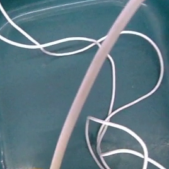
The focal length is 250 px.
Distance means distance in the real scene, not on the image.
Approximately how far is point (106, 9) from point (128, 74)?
54 mm

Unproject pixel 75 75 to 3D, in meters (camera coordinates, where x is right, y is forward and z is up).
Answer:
(-0.007, 0.189, 0.007)

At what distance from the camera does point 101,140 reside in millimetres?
181

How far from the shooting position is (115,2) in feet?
0.65

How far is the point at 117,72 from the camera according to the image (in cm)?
19.1

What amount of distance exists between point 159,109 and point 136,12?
74mm

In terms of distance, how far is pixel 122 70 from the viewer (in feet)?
0.63

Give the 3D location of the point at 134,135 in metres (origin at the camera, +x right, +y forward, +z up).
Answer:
(0.035, 0.183, -0.036)

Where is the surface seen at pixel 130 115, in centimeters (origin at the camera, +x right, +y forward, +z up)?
(3.3, 18.6, -2.2)

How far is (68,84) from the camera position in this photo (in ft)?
0.61

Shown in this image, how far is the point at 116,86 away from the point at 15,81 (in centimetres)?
7.6

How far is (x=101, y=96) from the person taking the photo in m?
0.19

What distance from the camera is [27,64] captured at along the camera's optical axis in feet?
0.62

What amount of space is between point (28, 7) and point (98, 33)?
58 mm

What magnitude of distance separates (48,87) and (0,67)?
40 millimetres

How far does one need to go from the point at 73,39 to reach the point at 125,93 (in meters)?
0.06

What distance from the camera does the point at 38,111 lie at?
18.2 centimetres

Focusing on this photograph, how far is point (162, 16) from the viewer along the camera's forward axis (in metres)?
0.19
